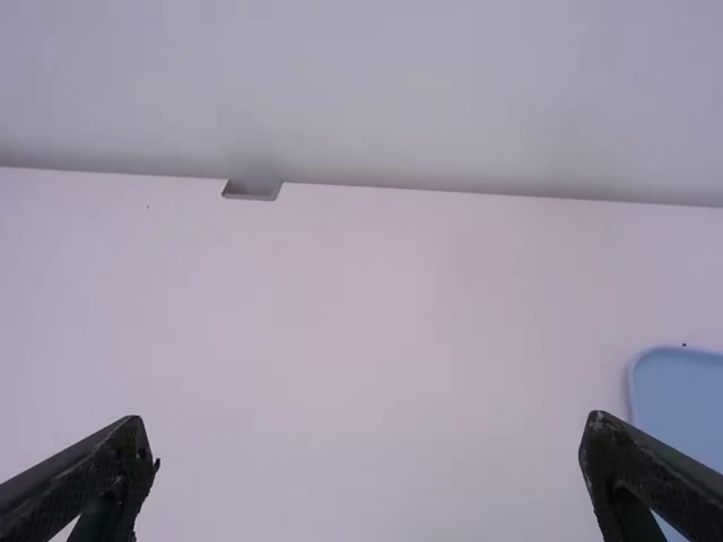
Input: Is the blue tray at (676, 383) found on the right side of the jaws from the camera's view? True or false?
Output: True.
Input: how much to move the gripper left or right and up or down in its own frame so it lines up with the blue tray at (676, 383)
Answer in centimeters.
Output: 22.9 right, 13.9 down
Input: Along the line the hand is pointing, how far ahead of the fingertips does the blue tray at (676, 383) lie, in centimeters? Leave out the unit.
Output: 18.7
